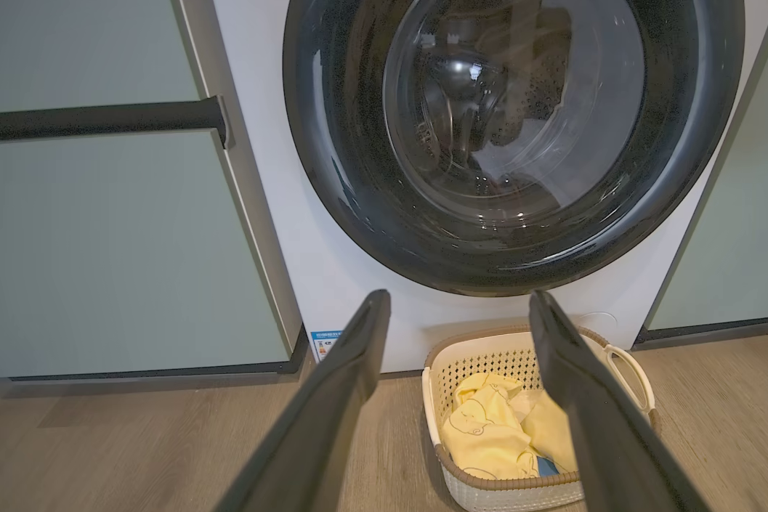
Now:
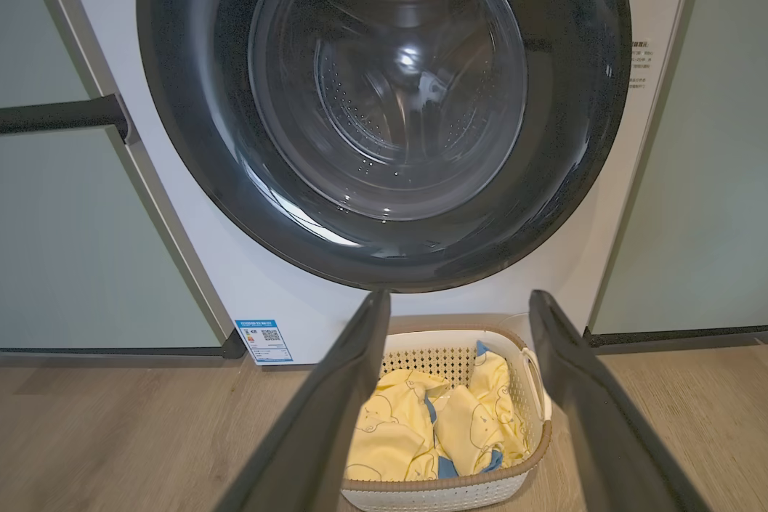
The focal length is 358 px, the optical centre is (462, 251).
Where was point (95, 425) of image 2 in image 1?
[145, 455]
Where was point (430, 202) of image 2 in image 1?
[529, 208]
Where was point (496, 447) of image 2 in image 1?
hidden
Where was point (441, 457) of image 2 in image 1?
[536, 455]
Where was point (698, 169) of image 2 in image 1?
[759, 177]
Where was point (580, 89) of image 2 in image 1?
[688, 106]
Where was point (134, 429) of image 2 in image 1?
[193, 455]
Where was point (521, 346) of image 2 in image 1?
[603, 343]
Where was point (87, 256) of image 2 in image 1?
[158, 270]
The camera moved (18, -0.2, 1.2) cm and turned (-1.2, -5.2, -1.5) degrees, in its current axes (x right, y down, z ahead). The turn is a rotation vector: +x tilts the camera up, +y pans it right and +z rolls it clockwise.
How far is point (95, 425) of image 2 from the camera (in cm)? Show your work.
Same point in image 1: (145, 455)
Lens distortion: too large to triangulate
Estimated depth: about 59.4 cm
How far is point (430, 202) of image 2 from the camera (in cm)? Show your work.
Same point in image 1: (529, 208)
Lens distortion: small
With the camera's turn undone = (529, 208) rotated by (1.2, 5.2, 1.5) degrees = (565, 202)
Shift in x = 565 - 430 = 135 px
Pixels from centre = 565 - 462 = 103 px
Depth = (focal length * move right - pixels from centre * move ahead) / shift = (358 * 18 - 103 * 1.2) / 135 = (6444 - 123.6) / 135 = 6320.4 / 135 = 46.8 cm
